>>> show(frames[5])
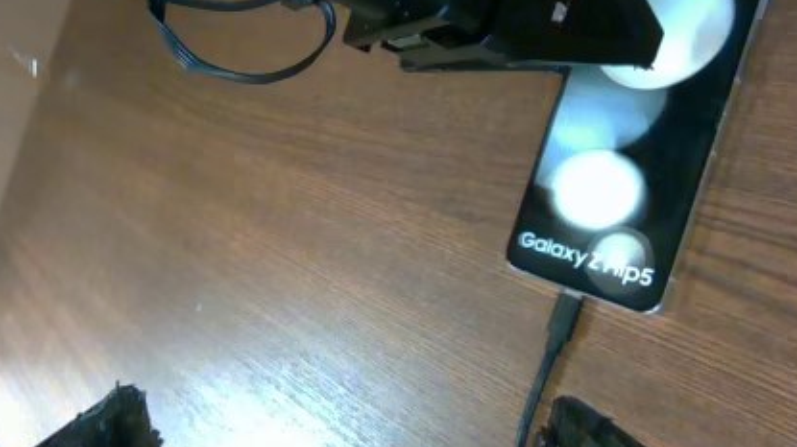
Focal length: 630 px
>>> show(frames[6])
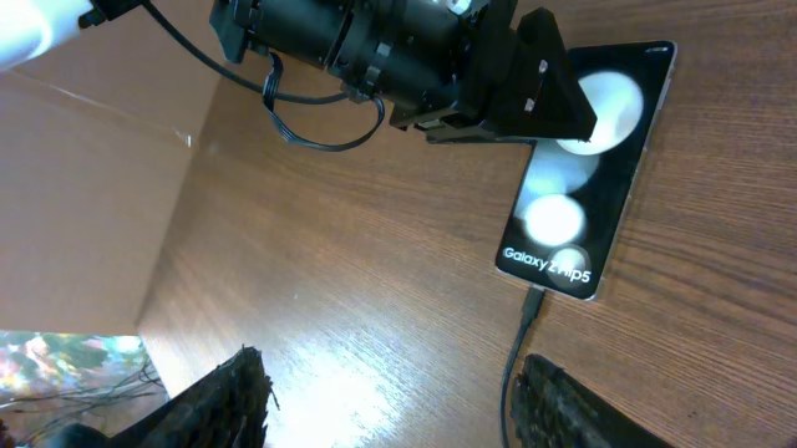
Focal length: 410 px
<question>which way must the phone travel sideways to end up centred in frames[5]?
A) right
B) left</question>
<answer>B</answer>
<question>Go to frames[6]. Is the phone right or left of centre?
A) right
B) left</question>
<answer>A</answer>
